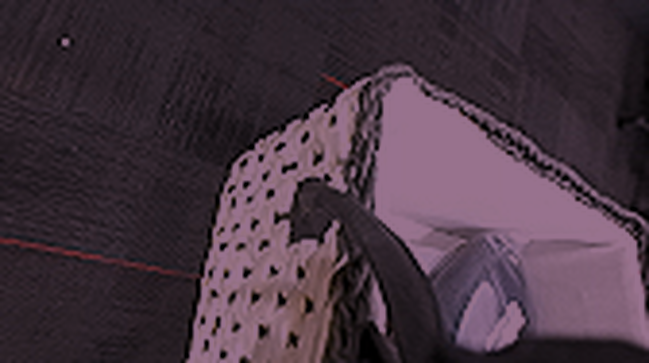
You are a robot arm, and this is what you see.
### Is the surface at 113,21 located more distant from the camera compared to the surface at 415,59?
No

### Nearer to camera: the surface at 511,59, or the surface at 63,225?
The surface at 63,225

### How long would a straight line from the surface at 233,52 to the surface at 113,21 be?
About 183 millimeters

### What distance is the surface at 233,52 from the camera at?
About 611 millimeters

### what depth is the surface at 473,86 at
About 950 millimeters

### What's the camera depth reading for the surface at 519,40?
About 1063 millimeters

